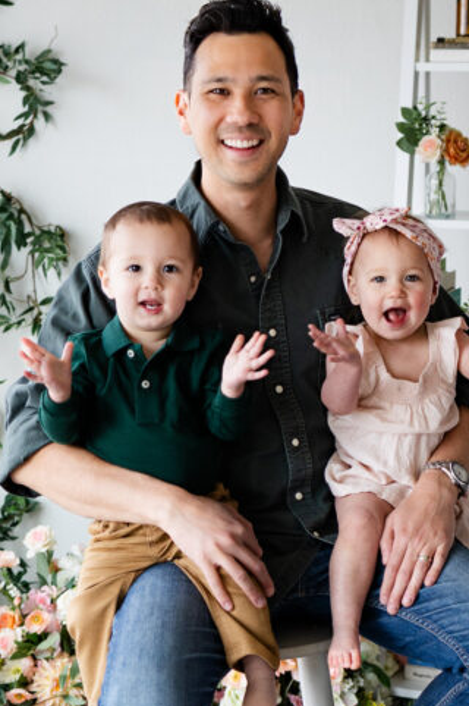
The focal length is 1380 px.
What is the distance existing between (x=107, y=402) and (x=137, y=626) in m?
0.34

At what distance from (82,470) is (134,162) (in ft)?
6.22

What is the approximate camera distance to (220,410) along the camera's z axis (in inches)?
78.4

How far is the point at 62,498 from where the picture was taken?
2028mm

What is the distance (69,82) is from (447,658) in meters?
2.23

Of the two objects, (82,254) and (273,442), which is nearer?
(273,442)

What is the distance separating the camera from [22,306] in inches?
152

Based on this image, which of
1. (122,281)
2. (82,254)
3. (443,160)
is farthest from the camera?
(82,254)

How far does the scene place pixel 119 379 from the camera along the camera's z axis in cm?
203

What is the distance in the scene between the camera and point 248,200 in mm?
2217

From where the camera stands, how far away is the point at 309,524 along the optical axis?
7.17 ft

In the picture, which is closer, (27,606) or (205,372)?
(205,372)

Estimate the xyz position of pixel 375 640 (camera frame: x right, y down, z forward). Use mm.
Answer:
(227, 462, 2201)

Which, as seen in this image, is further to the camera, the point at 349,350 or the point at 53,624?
the point at 53,624

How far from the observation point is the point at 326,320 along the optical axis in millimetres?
2261

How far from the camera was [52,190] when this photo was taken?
3826 millimetres

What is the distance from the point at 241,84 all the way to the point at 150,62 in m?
1.65

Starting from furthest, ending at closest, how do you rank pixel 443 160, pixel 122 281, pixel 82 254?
pixel 82 254 > pixel 443 160 > pixel 122 281

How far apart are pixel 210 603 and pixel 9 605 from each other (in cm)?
196

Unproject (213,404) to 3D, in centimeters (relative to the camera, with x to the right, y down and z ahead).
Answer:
(-3, 7, 201)

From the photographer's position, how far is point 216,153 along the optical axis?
217cm

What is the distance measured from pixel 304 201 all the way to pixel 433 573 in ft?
2.21

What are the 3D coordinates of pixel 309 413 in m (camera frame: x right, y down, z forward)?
(0.12, 0.10, 2.22)
